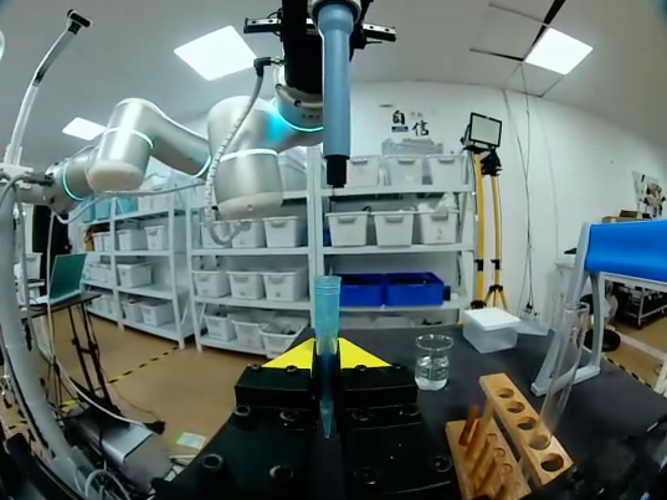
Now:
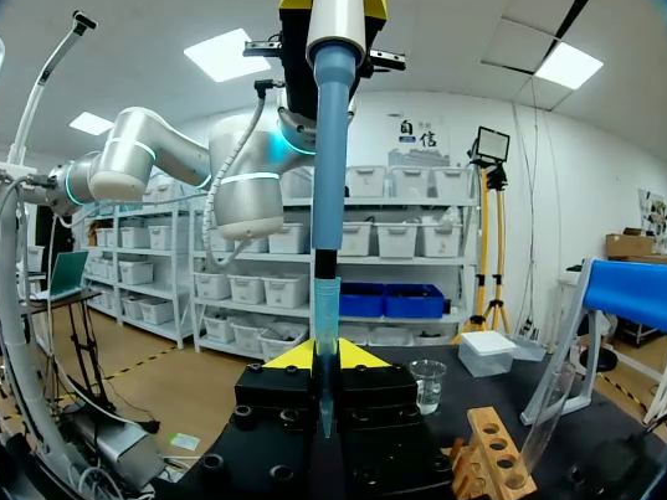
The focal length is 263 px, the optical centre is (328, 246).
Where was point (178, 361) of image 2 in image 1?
[180, 361]
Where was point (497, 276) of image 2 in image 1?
[495, 260]
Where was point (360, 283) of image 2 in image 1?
[359, 274]
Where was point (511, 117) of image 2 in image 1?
[502, 104]
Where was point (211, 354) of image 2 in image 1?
[213, 352]
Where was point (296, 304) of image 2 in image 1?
[296, 297]
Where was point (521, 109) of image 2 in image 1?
[512, 96]
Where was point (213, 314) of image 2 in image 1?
[213, 312]
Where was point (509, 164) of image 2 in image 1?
[503, 149]
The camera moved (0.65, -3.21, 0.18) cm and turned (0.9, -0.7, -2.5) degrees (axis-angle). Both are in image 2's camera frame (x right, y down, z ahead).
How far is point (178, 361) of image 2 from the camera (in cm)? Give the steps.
Same point in image 1: (180, 361)
Lens distortion: too large to triangulate
Estimated depth ≈ 185.9 cm
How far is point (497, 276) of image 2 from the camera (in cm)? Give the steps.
Same point in image 1: (495, 260)
Lens distortion: too large to triangulate
Estimated depth ≈ 169.8 cm
